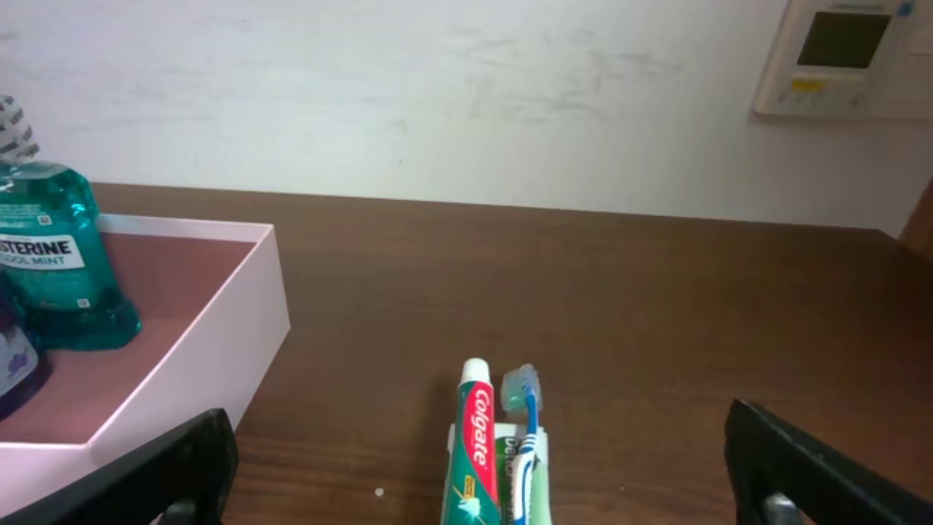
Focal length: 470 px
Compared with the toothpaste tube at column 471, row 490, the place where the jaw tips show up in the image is higher.
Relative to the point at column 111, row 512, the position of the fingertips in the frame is higher.
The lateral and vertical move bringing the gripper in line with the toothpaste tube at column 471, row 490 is 4 millimeters to the right and 115 millimeters down.
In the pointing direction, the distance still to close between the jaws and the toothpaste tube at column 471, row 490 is 82 millimeters.
